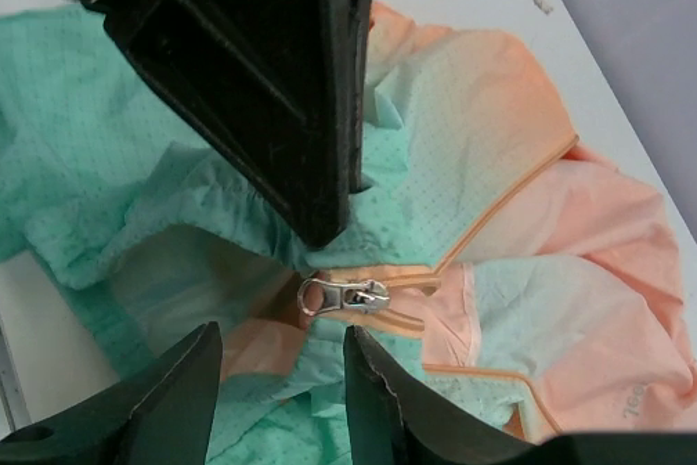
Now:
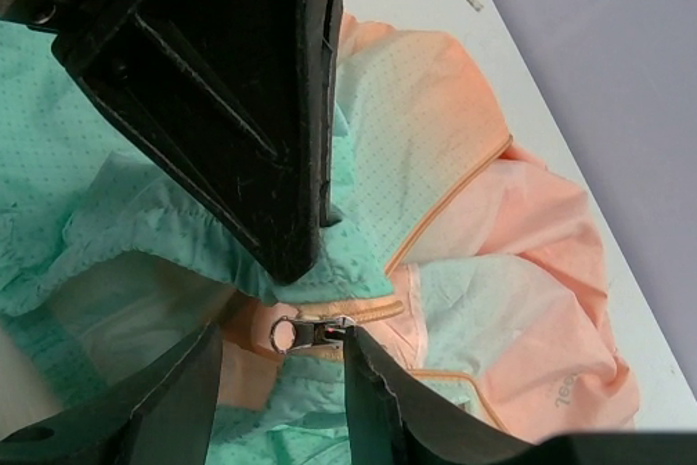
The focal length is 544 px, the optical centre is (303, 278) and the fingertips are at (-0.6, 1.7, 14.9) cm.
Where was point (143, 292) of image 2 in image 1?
[198, 279]
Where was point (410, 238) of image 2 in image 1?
[465, 236]
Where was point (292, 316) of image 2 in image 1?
[321, 279]
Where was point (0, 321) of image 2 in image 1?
[67, 300]
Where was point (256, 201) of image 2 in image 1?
[287, 167]
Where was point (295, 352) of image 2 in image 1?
[323, 314]
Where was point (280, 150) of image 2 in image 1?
[308, 115]
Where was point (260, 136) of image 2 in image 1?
[290, 102]
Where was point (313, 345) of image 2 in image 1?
[341, 308]
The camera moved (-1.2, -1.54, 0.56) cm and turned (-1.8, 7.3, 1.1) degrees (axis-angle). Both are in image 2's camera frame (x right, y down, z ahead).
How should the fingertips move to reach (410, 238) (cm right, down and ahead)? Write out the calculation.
Same point in image 1: (465, 236)
Lens distortion: small
With the camera's turn undone = (465, 236) rotated by (1.8, -7.3, -1.1) degrees = (391, 218)
Shift in y = 218 − 238 = -20 px
Pixels from centre = 218 − 278 = -60 px
Depth = (focal length × move down − pixels from centre × move ahead) ÷ shift = (544 × (-1.54) − (-60) × 0.56) ÷ (-20) = (-837.76 − (-33.6)) ÷ (-20) = -804.16 ÷ (-20) = 40.2 cm
Right of the camera = (x − centre x) × depth ÷ focal length = (410 − 303) × 40.2 ÷ 544 = 7.9 cm
Down from the camera = (y − centre y) × depth ÷ focal length = (238 − 278) × 40.2 ÷ 544 = -3.0 cm
From the fingertips = (right, down, depth) − fingertips = (7.9, -3.0, 40.2) − (-0.6, 1.7, 14.9) = (8.5, -4.7, 25.3) cm
Would closing now pinch that exact spot? no
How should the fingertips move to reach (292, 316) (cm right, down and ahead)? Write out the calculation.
Same point in image 1: (321, 279)
Lens distortion: small
With the camera's turn undone = (321, 279) rotated by (1.8, -7.3, -1.1) degrees = (251, 262)
Shift in y = 262 − 316 = -54 px
Pixels from centre = 262 − 278 = -16 px
Depth = (focal length × move down − pixels from centre × move ahead) ÷ shift = (544 × (-1.54) − (-16) × 0.56) ÷ (-54) = (-837.76 − (-8.96)) ÷ (-54) = -828.8 ÷ (-54) = 15.3 cm
Right of the camera = (x − centre x) × depth ÷ focal length = (292 − 303) × 15.3 ÷ 544 = -0.3 cm
Down from the camera = (y − centre y) × depth ÷ focal length = (316 − 278) × 15.3 ÷ 544 = 1.1 cm
From the fingertips = (right, down, depth) − fingertips = (-0.3, 1.1, 15.3) − (-0.6, 1.7, 14.9) = (0.3, -0.6, 0.4) cm
Would closing now pinch that exact spot? maybe
